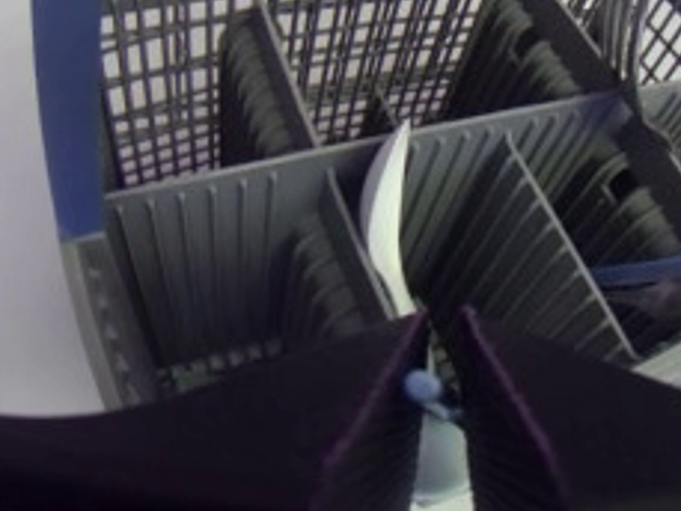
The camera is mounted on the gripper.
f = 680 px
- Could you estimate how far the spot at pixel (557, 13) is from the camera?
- about 210 millimetres
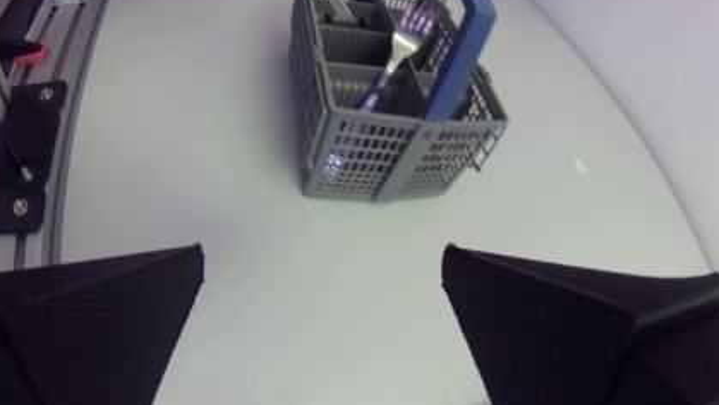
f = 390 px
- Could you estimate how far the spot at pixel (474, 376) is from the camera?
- about 301 millimetres
